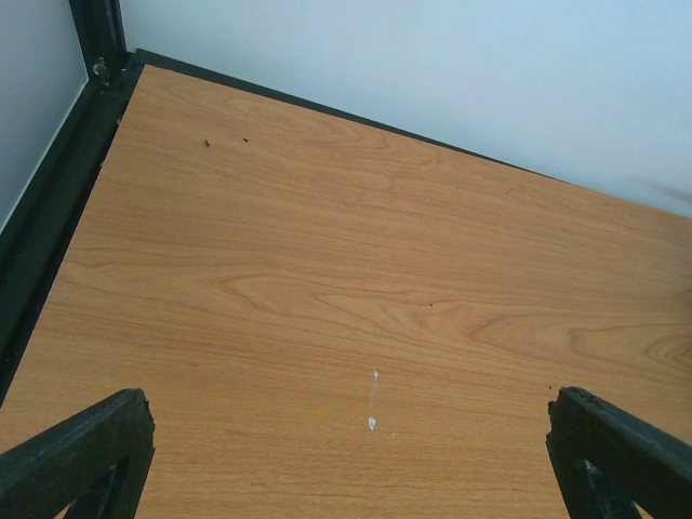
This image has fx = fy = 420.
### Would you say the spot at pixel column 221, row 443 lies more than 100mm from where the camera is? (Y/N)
Y

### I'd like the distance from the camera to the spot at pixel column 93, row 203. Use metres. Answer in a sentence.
From where the picture was taken, the spot at pixel column 93, row 203 is about 0.304m away.

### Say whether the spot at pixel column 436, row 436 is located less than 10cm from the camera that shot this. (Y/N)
N

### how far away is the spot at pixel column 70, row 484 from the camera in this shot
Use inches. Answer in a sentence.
Looking through the camera, the spot at pixel column 70, row 484 is about 2.7in away.

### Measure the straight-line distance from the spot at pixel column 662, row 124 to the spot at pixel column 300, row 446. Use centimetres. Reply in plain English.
Straight-line distance, the spot at pixel column 662, row 124 to the spot at pixel column 300, row 446: 47.2cm.

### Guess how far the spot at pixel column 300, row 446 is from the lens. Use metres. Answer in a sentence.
Measured from the camera, the spot at pixel column 300, row 446 is 0.273m away.

